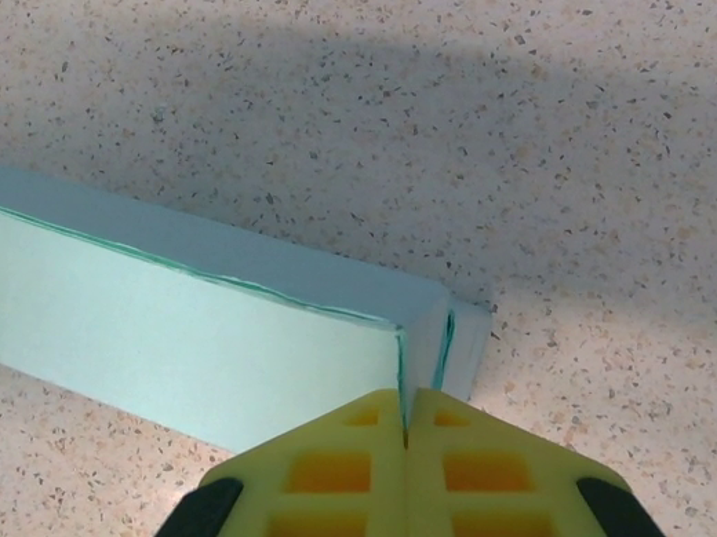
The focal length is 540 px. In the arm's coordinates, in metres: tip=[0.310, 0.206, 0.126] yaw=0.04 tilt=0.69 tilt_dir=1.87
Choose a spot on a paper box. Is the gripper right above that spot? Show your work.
Paper box: at (224, 332)
Where the gripper would land: (466, 375)
Error right in the image ≈ -0.036 m
Error up in the image ≈ 0.015 m
Image right, in the arm's axes = (cos(yaw), sin(yaw)) = (cos(0.04), sin(0.04)) = (0.999, 0.040)
Image up, in the arm's axes = (-sin(yaw), cos(yaw)) = (-0.040, 0.999)
Move = error right · image right + error up · image up = -0.036 · (0.999, 0.040) + 0.015 · (-0.040, 0.999) = (-0.037, 0.014) m
Goal = tip + move = (0.310, 0.206) + (-0.037, 0.014) = (0.273, 0.220) m
Distance to move = √((-0.037)² + 0.014²) = 0.040 m
Lined up (within 0.02 m)? 0.040 ≥ 0.02, so no
